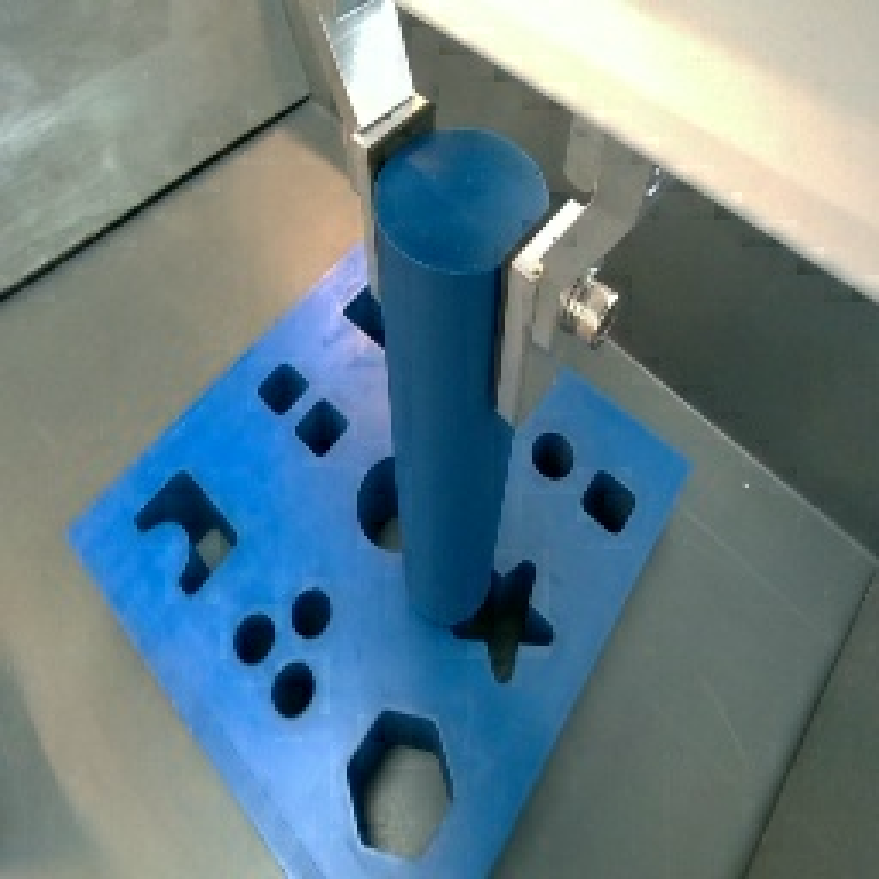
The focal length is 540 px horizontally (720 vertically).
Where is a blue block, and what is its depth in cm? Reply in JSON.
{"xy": [238, 557], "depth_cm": 25.9}
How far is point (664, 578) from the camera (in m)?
0.30
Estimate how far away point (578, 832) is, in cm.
24.9
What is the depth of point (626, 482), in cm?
27.4
